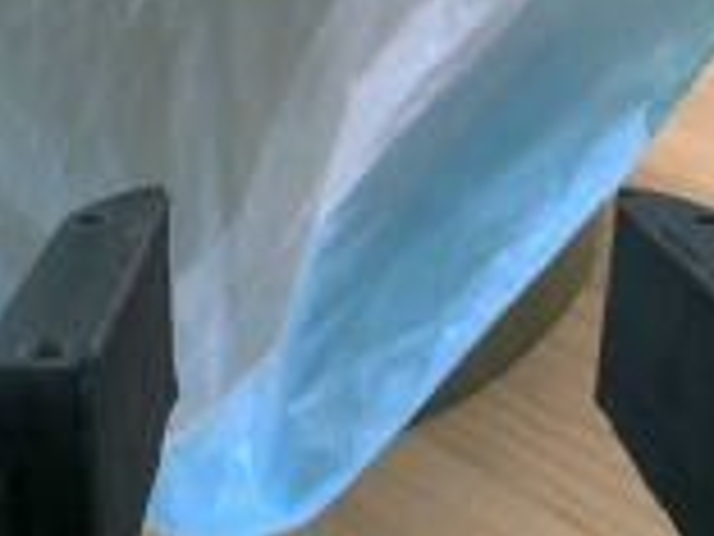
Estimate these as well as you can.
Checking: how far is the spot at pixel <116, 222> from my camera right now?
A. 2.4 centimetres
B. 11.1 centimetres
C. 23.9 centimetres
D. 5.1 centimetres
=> B
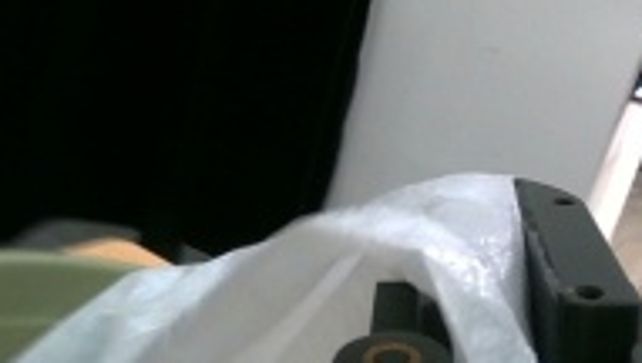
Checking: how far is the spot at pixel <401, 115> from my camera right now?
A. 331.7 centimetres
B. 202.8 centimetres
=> B
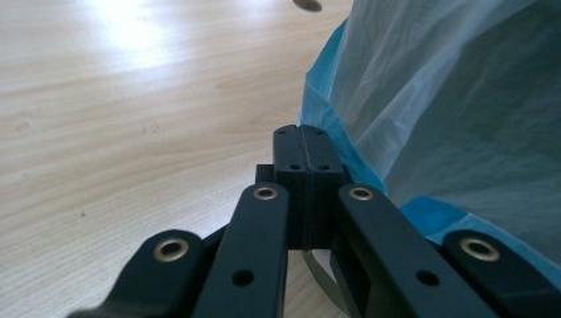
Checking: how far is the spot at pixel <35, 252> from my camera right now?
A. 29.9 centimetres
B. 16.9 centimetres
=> B
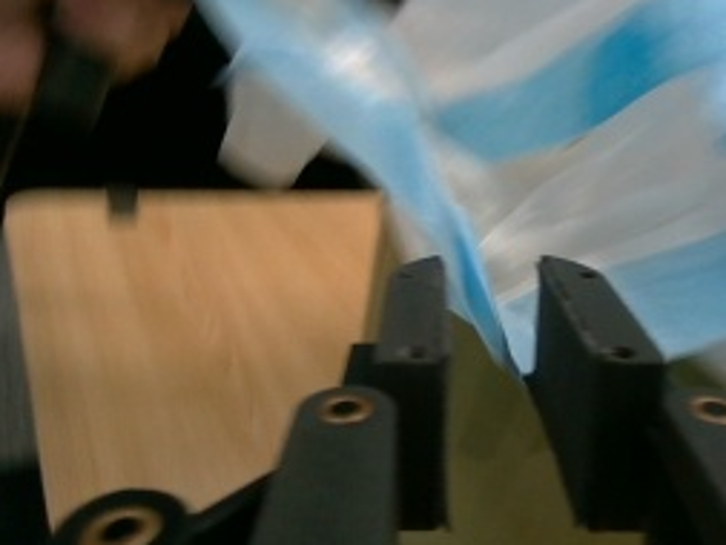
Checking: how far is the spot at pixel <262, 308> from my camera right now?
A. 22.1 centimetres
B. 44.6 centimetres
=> B
